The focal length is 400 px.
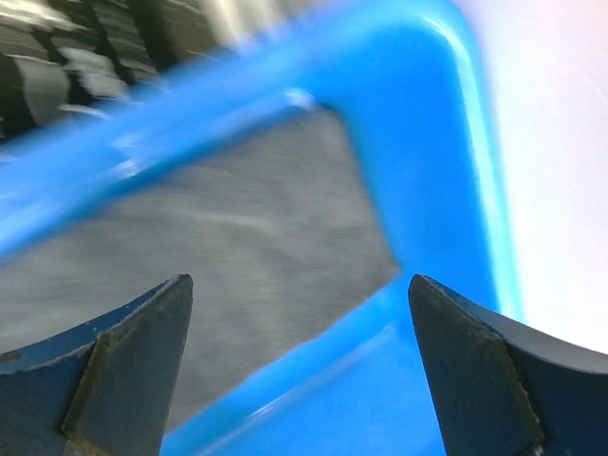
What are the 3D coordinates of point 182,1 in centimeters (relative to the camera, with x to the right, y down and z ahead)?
(-7.3, -13.7, 24.1)

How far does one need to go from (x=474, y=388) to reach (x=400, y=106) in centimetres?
17.0

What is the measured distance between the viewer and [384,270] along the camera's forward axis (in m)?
0.328

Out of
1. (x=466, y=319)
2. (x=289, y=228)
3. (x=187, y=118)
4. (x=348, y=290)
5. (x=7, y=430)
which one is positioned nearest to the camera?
(x=7, y=430)

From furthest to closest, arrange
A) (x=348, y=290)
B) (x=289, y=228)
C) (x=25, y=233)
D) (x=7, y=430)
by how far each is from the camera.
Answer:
(x=348, y=290) > (x=289, y=228) > (x=25, y=233) > (x=7, y=430)

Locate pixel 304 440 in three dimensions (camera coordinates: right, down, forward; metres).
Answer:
(0.000, 0.175, 0.327)

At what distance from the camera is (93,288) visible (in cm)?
25.7

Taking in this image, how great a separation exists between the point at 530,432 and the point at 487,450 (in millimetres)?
20

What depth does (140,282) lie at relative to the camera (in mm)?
263

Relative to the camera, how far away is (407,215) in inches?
11.12

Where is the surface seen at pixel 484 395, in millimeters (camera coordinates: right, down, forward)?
(40, 37, 87)

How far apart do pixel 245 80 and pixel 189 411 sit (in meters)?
0.260

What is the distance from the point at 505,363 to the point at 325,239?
0.228 metres

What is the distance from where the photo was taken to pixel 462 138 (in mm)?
199

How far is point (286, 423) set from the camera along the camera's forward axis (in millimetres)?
342

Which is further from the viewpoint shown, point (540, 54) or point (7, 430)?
point (540, 54)

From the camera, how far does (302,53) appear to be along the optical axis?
15.2cm

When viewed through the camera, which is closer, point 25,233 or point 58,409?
point 58,409

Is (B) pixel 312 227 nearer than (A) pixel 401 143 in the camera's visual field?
No

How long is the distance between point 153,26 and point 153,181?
9.3 cm

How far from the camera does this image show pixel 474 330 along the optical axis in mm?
92

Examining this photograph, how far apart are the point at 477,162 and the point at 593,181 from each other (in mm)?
117

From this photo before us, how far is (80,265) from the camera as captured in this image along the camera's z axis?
251 mm
